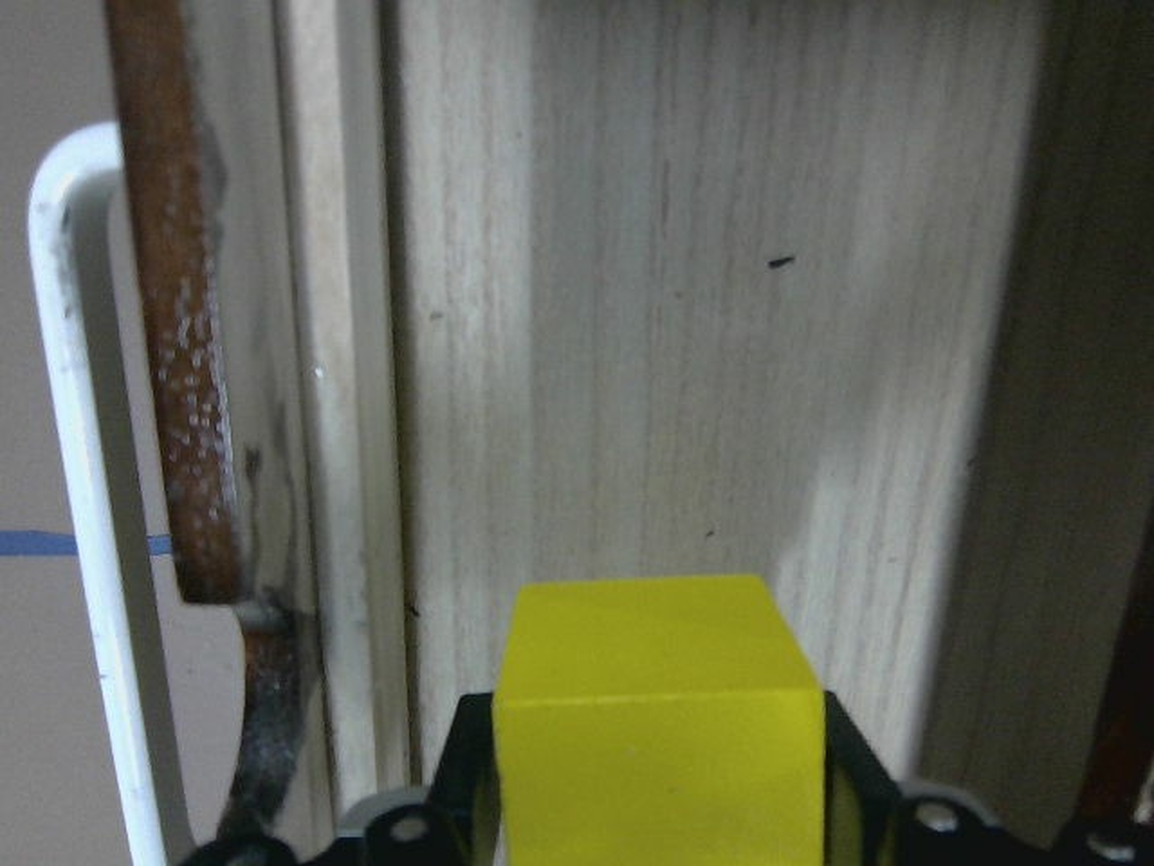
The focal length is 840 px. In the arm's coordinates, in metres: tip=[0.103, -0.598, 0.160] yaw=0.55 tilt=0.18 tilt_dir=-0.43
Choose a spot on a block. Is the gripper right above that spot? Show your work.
Block: at (659, 724)
Going straight down, the gripper lands at: (646, 736)
Gap right in the picture ≈ -0.003 m
Gap up in the picture ≈ 0.023 m
Picture right, in the arm's axes = (cos(yaw), sin(yaw)) = (cos(0.55), sin(0.55)) = (0.853, 0.523)
Picture up, in the arm's axes = (-sin(yaw), cos(yaw)) = (-0.523, 0.853)
Move = gap right × picture right + gap up × picture up = -0.003 × (0.853, 0.523) + 0.023 × (-0.523, 0.853) = (-0.015, 0.018) m
Goal = tip + move = (0.103, -0.598) + (-0.015, 0.018) = (0.088, -0.580) m
Length of the move = √((-0.015)² + 0.018²) = 0.023 m
Lined up (within 0.02 m)? 0.023 ≥ 0.02, so no
